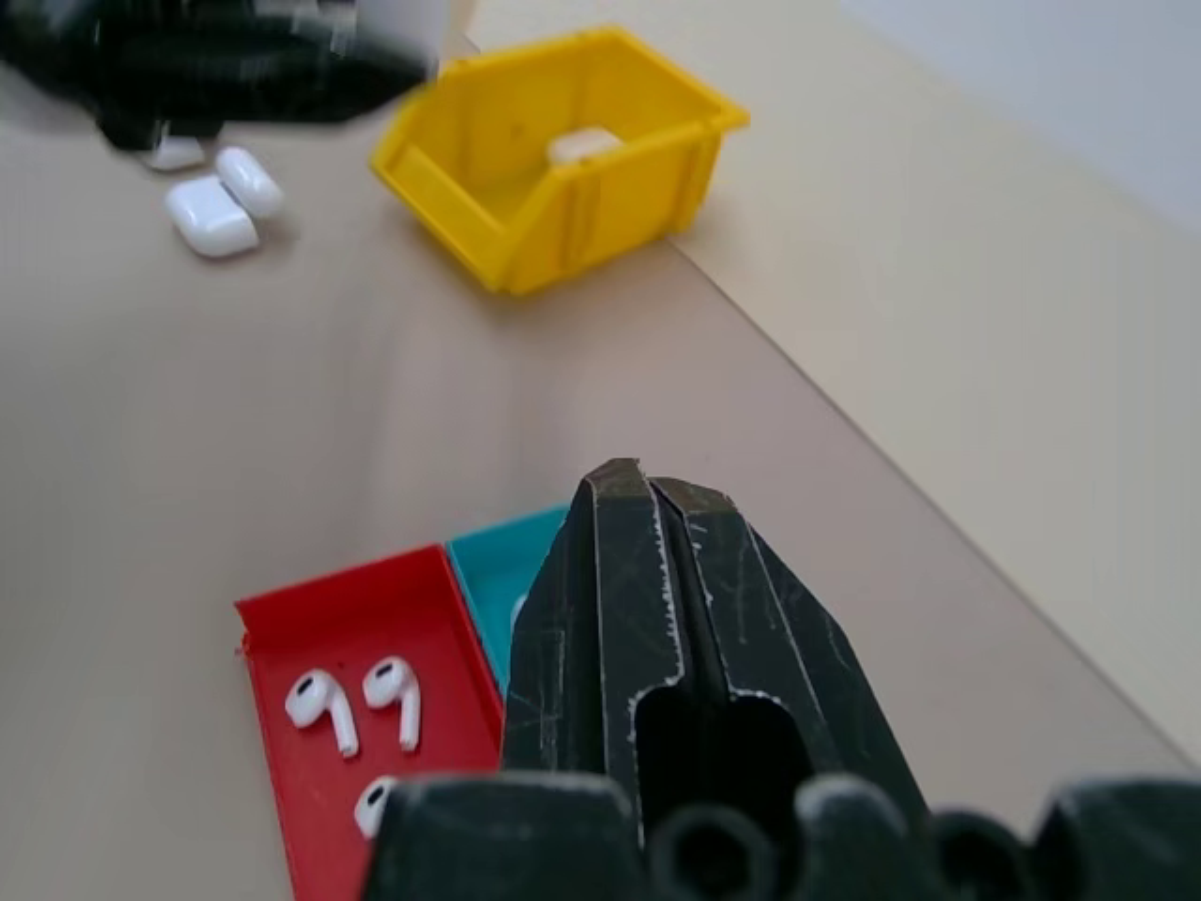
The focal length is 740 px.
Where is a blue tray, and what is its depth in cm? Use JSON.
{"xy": [498, 558], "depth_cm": 29.0}
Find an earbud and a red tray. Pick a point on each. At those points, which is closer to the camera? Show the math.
Earbud: pixel (314, 693), depth ≈ 24.5 cm
Red tray: pixel (398, 605), depth ≈ 27.9 cm
Compare the depths: 24.5 < 27.9
Answer: earbud
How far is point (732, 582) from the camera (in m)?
0.068
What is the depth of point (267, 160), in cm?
44.1
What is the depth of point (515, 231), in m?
0.357
